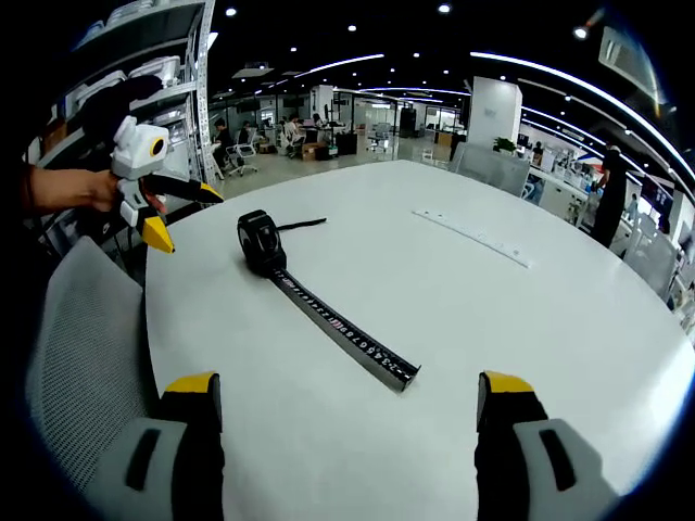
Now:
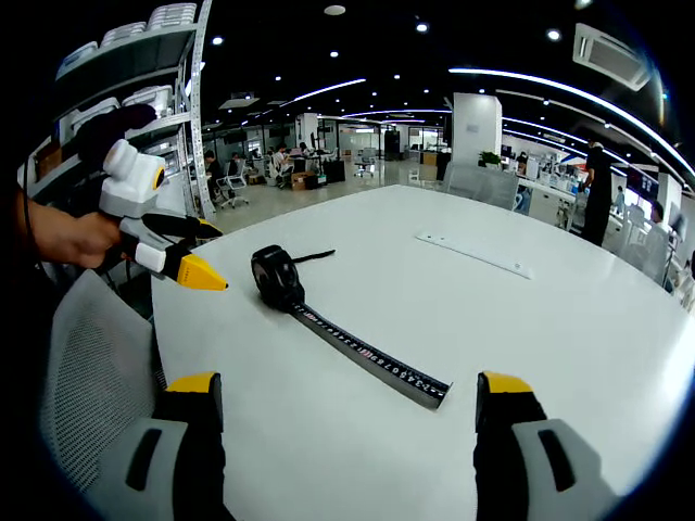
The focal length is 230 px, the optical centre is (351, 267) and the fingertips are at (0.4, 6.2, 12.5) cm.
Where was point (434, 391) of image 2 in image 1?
[400, 372]
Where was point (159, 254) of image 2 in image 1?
[133, 213]
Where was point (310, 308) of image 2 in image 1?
[289, 274]
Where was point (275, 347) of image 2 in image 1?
[252, 313]
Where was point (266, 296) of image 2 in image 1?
[250, 261]
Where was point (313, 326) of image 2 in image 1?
[289, 292]
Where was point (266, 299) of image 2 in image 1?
[250, 263]
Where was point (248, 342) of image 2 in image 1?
[226, 305]
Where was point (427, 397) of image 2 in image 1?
[392, 378]
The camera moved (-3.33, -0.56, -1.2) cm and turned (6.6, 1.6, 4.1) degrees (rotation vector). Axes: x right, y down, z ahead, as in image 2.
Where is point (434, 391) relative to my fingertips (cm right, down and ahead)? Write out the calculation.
In image 1: (400, 372)
Lens distortion: too large to triangulate
Depth ≈ 19.4 cm
Right of the camera ≈ 8.2 cm
Down from the camera ≈ 12.3 cm
From the fingertips = (right, down, depth) − fingertips = (8.2, 12.3, 19.4) − (0.4, 6.2, 12.5) = (7.8, 6.1, 6.9) cm
Between the fingers? no
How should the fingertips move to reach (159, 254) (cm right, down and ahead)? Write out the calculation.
In image 1: (133, 213)
Lens distortion: too large to triangulate
Depth ≈ 13.9 cm
Right of the camera ≈ -15.8 cm
Down from the camera ≈ -1.1 cm
From the fingertips = (right, down, depth) − fingertips = (-15.8, -1.1, 13.9) − (0.4, 6.2, 12.5) = (-16.2, -7.3, 1.4) cm
Between the fingers? no
